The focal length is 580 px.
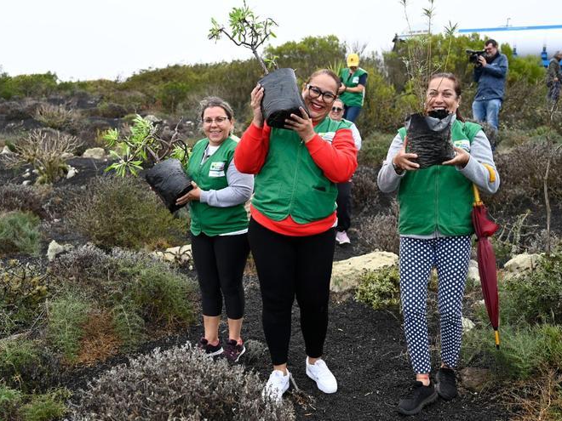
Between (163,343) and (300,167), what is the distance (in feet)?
6.50

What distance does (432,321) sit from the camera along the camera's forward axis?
420cm

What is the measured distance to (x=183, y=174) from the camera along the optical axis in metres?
3.48

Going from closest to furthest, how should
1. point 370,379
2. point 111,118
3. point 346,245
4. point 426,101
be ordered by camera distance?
point 426,101 < point 370,379 < point 346,245 < point 111,118

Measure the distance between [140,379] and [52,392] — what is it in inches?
48.4

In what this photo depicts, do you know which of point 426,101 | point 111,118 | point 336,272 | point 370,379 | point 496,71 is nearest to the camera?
point 426,101

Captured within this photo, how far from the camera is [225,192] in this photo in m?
3.41

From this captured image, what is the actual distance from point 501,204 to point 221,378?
223 inches

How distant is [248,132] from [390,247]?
332cm

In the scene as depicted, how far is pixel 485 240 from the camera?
9.37 feet

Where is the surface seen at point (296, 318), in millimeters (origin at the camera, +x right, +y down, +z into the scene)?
(127, 869, 4623)

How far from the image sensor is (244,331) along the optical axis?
4350 millimetres

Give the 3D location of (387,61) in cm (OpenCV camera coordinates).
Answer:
(312, -439, 1685)

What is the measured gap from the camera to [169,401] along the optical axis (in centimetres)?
236

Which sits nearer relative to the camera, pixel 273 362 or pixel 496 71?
pixel 273 362

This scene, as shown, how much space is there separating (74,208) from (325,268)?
220 inches

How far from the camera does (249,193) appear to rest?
3.43 m

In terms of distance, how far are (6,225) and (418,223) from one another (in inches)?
224

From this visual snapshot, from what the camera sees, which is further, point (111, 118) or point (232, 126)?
point (111, 118)

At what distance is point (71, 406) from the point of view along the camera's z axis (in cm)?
316

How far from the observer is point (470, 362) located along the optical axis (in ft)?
11.4

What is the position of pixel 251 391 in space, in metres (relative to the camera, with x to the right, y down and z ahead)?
(-0.13, 0.80, 2.54)

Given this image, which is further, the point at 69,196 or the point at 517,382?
the point at 69,196
